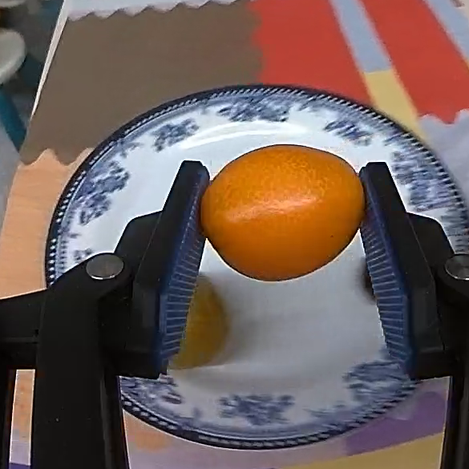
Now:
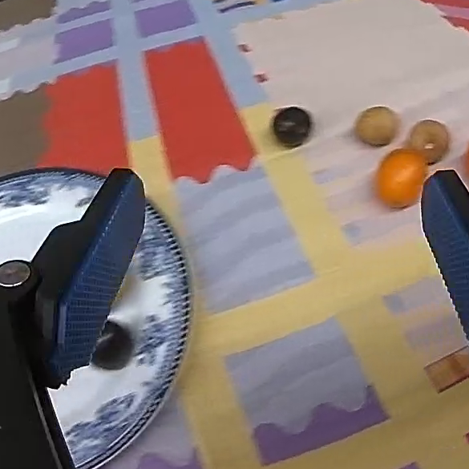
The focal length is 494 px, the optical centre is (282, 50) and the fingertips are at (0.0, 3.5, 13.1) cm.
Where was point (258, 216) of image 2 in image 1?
out of view
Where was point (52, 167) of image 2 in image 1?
[285, 85]
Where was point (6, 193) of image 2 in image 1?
[232, 106]
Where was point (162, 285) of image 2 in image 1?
[439, 218]
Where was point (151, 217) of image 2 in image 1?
[414, 150]
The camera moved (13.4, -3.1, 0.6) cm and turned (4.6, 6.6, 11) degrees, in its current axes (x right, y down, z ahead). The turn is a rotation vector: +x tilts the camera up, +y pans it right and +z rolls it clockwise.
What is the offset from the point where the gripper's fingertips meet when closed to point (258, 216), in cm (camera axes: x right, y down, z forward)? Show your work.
In image 1: out of view, so can't triangulate
Depth by eye ≈ 28.3 cm
Right of the camera ≈ -1.5 cm
Down from the camera ≈ 9.9 cm
From the fingertips = (right, down, depth) - fingertips = (-1.5, 9.9, 28.3) - (0.0, 3.5, 13.1) = (-1.5, 6.4, 15.2) cm
Between the fingers? no
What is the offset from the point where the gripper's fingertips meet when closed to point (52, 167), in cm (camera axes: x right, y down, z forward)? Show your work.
In image 1: (285, 85)
Lens distortion: too large to triangulate
Depth by eye ≈ 30.8 cm
Right of the camera ≈ -15.9 cm
Down from the camera ≈ 8.1 cm
From the fingertips = (right, down, depth) - fingertips = (-15.9, 8.1, 30.8) - (0.0, 3.5, 13.1) = (-15.9, 4.6, 17.7) cm
Between the fingers? no
